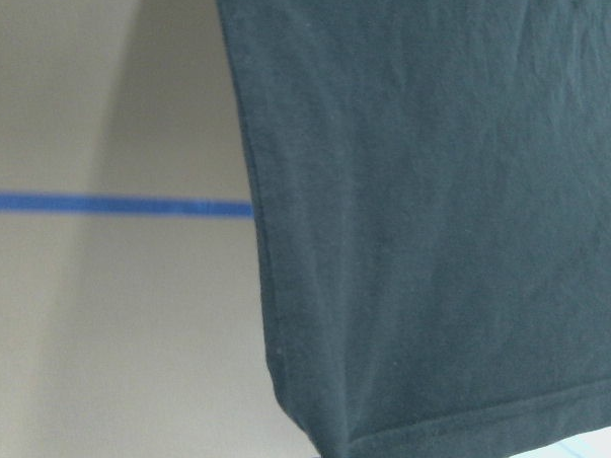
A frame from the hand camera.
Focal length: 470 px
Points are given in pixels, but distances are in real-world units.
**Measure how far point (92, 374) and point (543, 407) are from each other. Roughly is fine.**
That's roughly 260 mm.

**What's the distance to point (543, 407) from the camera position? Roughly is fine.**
Its depth is about 272 mm.

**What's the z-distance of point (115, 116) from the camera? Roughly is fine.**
Somewhere near 236 mm.

